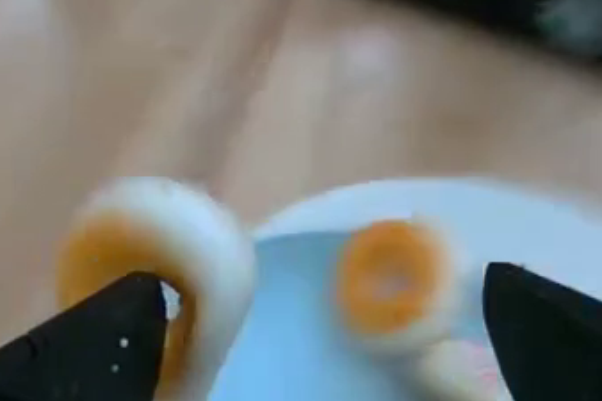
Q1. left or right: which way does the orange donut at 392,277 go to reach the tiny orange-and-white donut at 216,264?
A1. Left

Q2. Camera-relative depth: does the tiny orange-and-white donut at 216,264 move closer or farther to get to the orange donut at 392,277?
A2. Farther

